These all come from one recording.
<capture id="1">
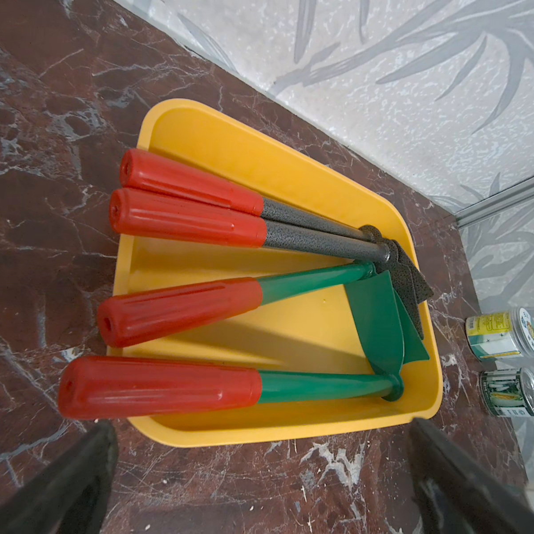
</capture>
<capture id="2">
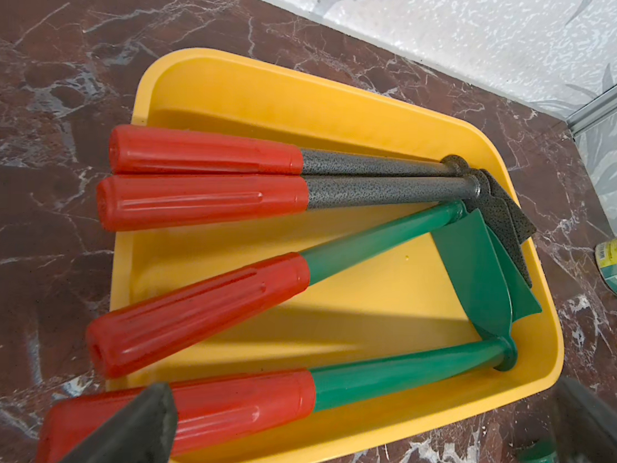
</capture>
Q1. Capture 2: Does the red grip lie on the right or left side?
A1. Left.

